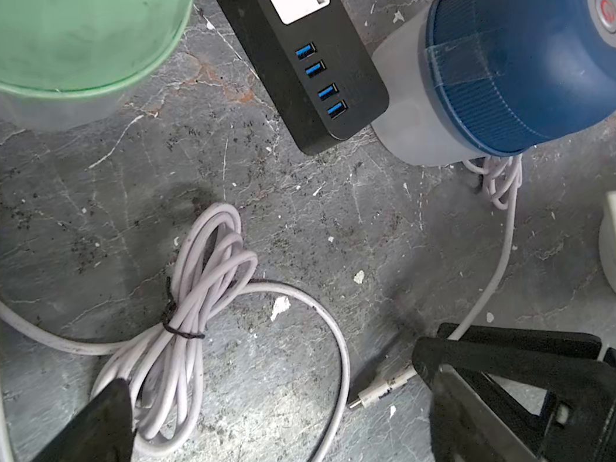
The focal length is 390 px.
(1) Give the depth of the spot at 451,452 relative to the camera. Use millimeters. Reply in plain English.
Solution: The spot at 451,452 has a depth from the camera of 94 millimeters.
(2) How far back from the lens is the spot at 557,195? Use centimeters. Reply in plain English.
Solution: Along the camera's viewing axis, the spot at 557,195 is 33.7 centimeters out.
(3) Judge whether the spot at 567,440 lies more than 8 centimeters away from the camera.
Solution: Yep
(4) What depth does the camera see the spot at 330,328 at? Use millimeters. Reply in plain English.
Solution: The distance between the lens and the spot at 330,328 is 218 millimeters.
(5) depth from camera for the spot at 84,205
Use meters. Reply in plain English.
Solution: Along the camera's viewing axis, the spot at 84,205 is 0.160 meters out.
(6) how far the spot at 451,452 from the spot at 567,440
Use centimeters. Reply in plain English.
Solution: As the crow flies, the spot at 451,452 to the spot at 567,440 is 9.6 centimeters.
